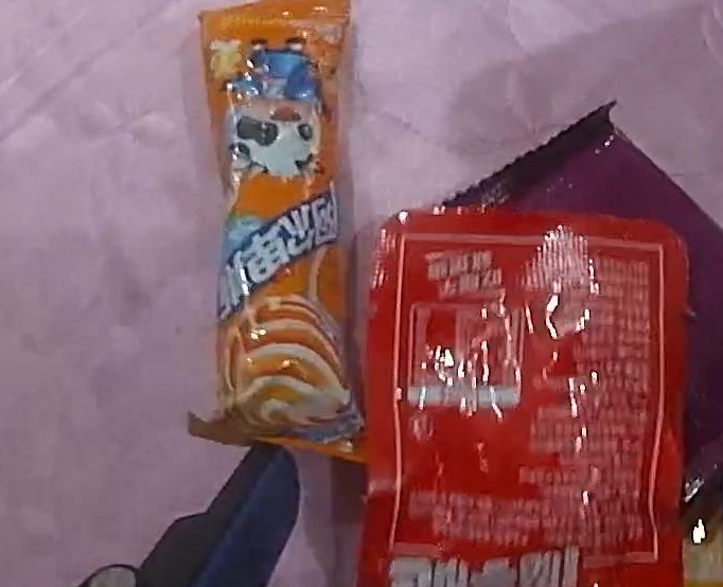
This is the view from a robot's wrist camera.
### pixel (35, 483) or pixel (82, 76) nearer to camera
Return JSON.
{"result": "pixel (35, 483)"}

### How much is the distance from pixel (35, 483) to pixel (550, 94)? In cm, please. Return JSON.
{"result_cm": 14.8}

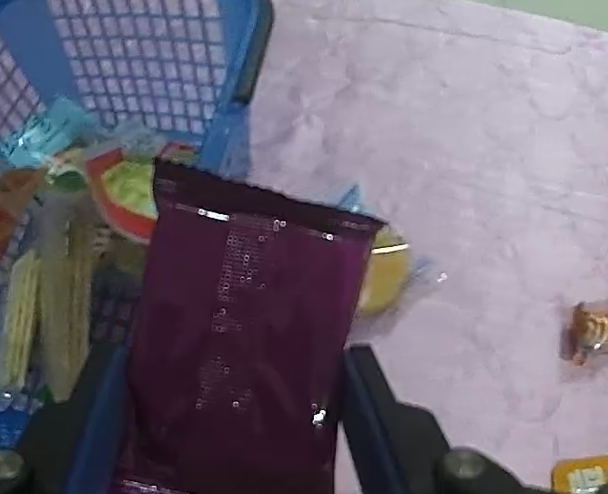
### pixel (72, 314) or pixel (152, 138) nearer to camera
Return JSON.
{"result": "pixel (72, 314)"}

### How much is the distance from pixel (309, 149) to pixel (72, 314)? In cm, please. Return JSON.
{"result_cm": 18.7}

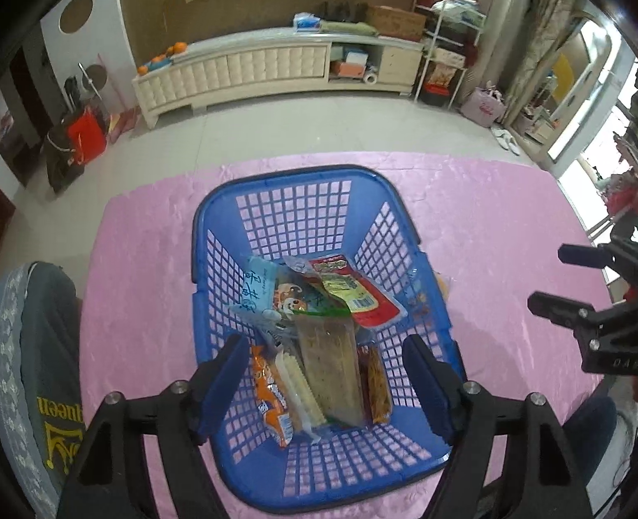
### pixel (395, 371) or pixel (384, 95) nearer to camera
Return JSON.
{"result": "pixel (395, 371)"}

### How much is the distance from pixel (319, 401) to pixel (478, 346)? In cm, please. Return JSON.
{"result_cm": 21.5}

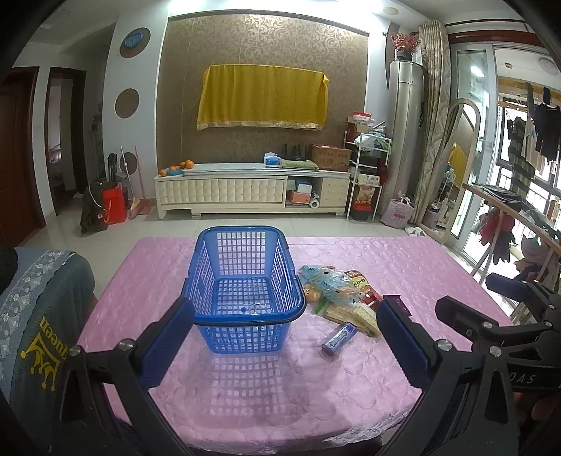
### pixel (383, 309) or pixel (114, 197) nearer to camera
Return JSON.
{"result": "pixel (383, 309)"}

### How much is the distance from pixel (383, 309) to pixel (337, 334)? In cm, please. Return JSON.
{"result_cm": 29.7}

